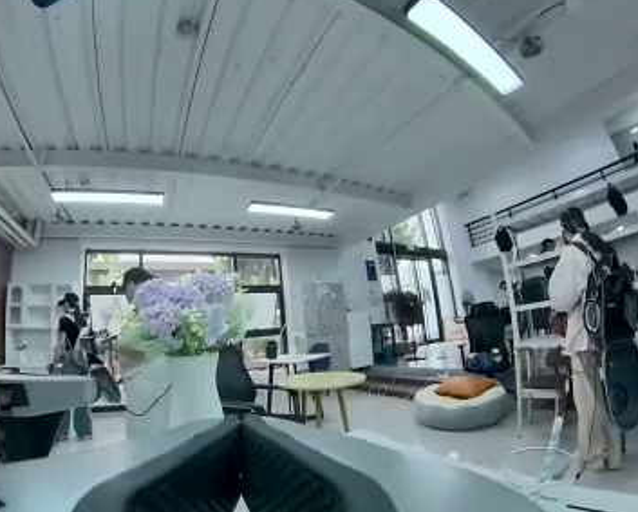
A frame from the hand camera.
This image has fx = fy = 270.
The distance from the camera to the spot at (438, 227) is 6.18 meters.
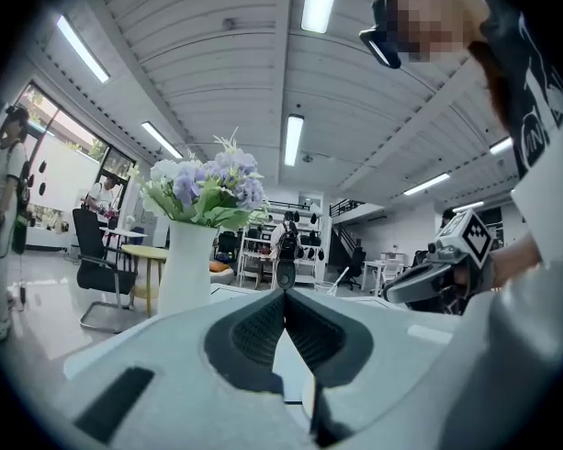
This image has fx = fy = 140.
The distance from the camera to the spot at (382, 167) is 2.61 meters.
